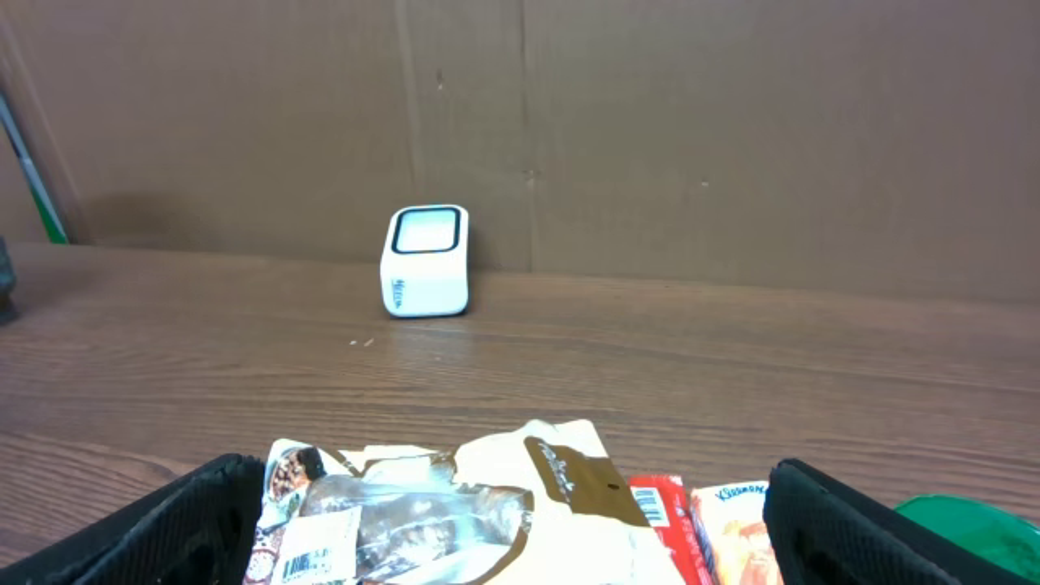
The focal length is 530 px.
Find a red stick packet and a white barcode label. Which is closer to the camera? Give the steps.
Red stick packet: at (658, 493), depth ≈ 31.9 cm
White barcode label: at (319, 541), depth ≈ 26.0 cm
Comparison: 26.0 < 31.9
Answer: white barcode label
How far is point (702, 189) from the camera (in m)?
0.56
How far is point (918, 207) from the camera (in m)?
0.52
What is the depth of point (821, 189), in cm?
53.2
